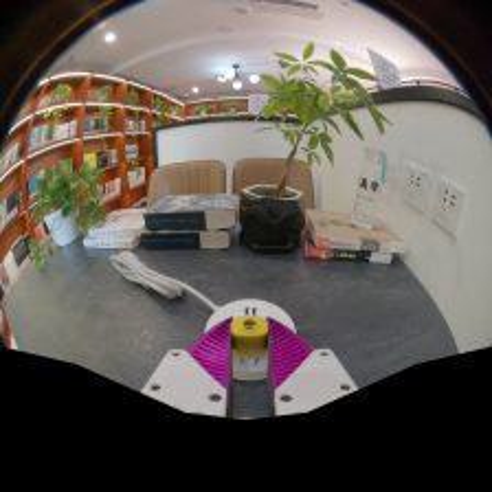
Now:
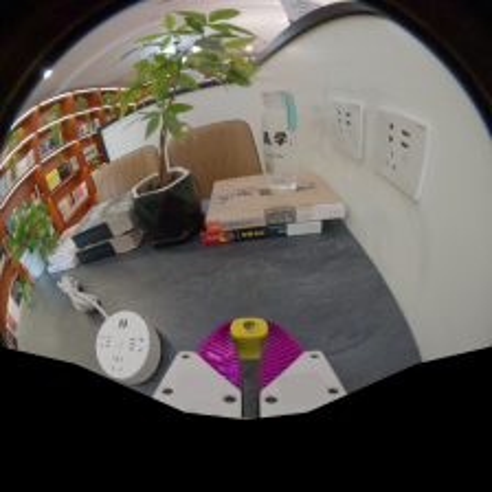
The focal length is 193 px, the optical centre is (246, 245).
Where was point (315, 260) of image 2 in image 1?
[391, 280]
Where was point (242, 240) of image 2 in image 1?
[338, 259]
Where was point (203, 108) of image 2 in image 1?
[262, 142]
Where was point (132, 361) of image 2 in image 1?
hidden
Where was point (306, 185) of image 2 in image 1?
[378, 227]
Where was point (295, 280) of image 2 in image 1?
[383, 291]
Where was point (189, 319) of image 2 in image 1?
[313, 314]
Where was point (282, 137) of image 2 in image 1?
[375, 185]
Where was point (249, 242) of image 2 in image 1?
[342, 262]
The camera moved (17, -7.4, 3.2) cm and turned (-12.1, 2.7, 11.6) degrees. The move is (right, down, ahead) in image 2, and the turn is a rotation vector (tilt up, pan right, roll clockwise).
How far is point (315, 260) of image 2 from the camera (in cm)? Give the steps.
Same point in image 1: (391, 280)
Lens distortion: too large to triangulate
Estimated depth ≈ 27.7 cm
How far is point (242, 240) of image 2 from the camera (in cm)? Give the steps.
Same point in image 1: (338, 259)
Lens distortion: too large to triangulate
Estimated depth ≈ 33.4 cm
